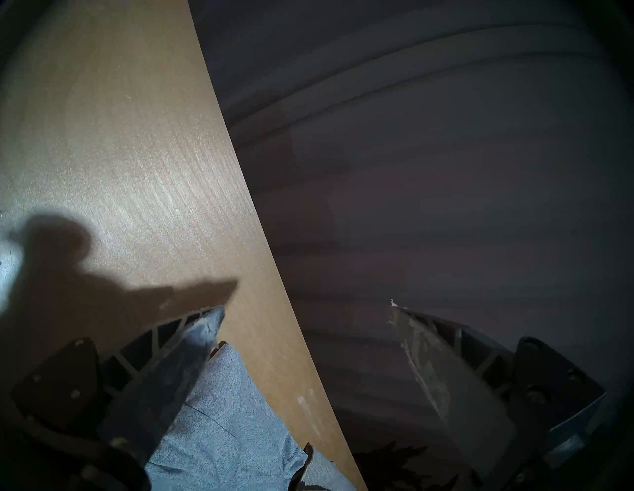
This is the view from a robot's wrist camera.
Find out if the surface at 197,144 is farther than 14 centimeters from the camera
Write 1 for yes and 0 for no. 1
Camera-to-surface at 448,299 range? 72.8 centimeters
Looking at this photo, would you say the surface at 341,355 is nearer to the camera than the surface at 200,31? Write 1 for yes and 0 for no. 0
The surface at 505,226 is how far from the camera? 57.0 centimeters
